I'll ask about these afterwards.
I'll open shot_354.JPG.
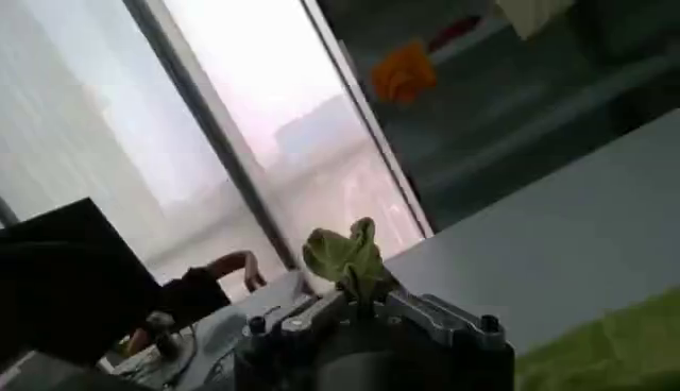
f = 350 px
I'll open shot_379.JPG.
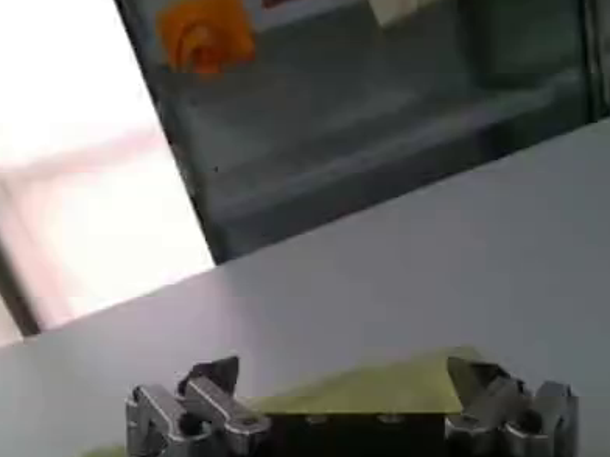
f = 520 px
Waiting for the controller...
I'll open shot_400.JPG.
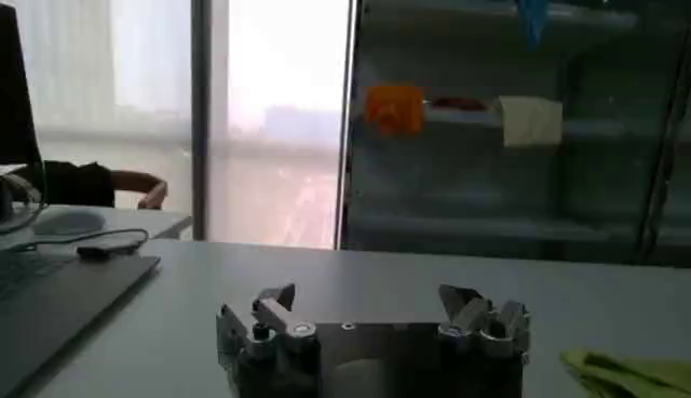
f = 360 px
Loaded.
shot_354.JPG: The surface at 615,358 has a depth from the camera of 0.27m.
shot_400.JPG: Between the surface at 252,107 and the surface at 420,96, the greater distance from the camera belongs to the surface at 252,107.
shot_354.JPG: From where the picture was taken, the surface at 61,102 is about 1.74m away.
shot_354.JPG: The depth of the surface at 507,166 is 1.50m.
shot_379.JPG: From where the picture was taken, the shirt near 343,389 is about 0.33m away.
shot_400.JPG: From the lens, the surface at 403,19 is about 1.28m away.
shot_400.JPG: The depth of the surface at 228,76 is 1.67m.
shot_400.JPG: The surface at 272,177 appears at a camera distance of 1.74m.
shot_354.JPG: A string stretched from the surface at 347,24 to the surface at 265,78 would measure 0.48m.
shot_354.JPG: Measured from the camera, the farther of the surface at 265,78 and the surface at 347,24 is the surface at 265,78.
